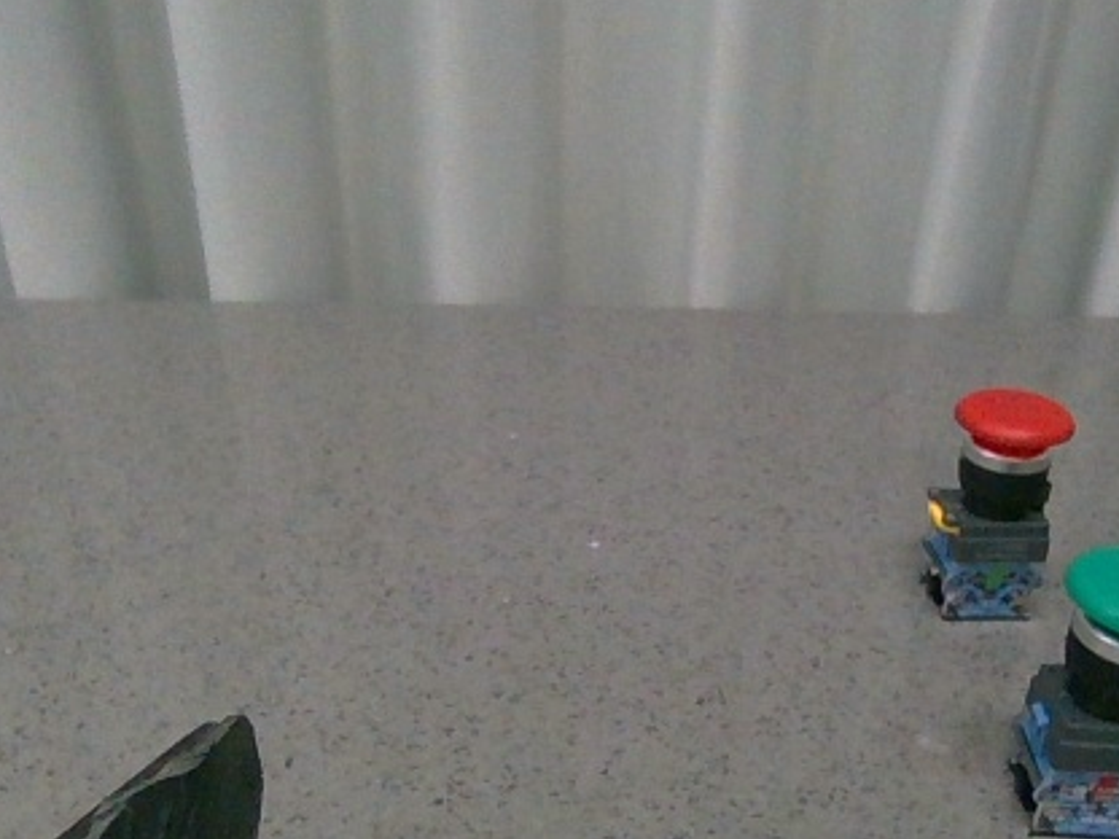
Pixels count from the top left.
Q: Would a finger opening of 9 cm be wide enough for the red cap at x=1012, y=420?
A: Yes.
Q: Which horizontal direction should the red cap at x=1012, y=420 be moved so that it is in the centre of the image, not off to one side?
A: Left.
